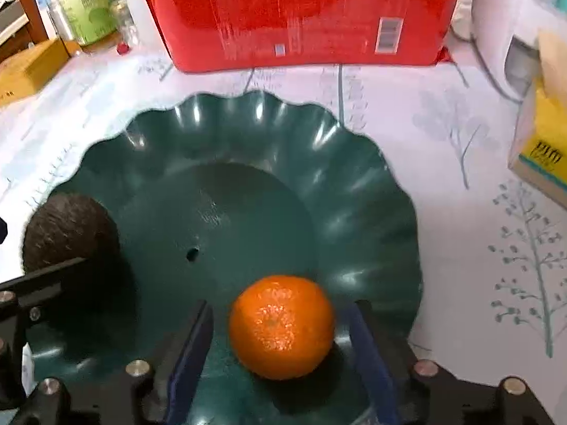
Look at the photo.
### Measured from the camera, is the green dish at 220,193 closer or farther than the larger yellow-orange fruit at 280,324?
farther

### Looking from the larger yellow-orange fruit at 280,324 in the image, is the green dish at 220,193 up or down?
up

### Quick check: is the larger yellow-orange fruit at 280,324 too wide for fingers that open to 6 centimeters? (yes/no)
No.

